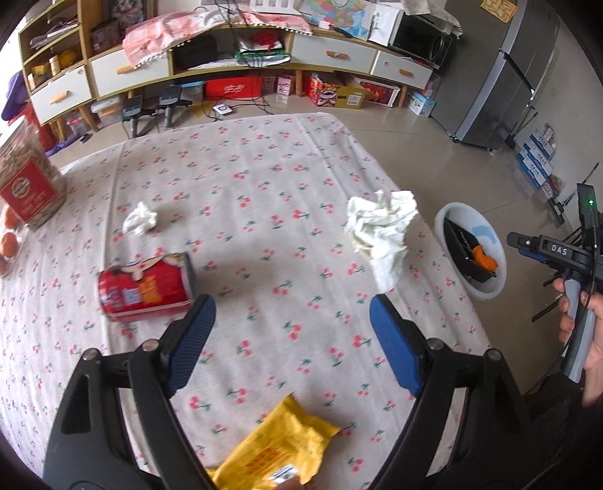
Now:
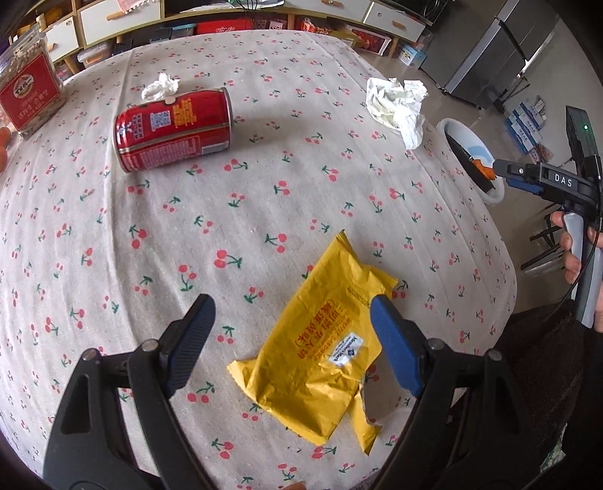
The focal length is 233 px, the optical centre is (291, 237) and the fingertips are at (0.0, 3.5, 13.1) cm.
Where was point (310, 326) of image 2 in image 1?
[255, 459]
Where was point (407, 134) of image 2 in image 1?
[382, 276]
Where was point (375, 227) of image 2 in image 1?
[330, 380]
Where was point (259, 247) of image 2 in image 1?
[223, 398]
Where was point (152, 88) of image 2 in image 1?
[132, 220]
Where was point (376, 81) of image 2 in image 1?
[359, 203]
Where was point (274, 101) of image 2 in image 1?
[247, 238]
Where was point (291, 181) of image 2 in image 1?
[253, 340]
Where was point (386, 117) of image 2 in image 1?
[365, 250]
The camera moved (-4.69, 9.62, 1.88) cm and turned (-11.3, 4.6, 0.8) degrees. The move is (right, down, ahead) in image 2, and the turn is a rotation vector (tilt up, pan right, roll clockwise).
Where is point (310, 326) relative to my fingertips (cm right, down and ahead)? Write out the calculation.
Same point in image 1: (255, 459)
Lens distortion: too large to triangulate
Depth by eye ≈ 12.5 cm
Right of the camera ≈ 1.1 cm
Down from the camera ≈ 5.1 cm
From the fingertips = (right, down, depth) − fingertips = (1.1, 5.1, 12.5) − (0.0, 3.5, 13.1) = (1.1, 1.6, -0.6) cm
Would closing now pinch that exact spot? maybe
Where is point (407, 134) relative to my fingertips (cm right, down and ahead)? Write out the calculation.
Same point in image 1: (382, 276)
Lens distortion: too large to triangulate
Depth by eye ≈ 19.1 cm
Right of the camera ≈ 11.4 cm
Down from the camera ≈ -10.1 cm
From the fingertips = (right, down, depth) − fingertips = (11.4, -10.1, 19.1) − (0.0, 3.5, 13.1) = (11.4, -13.6, 6.0) cm
Would closing now pinch that exact spot? no
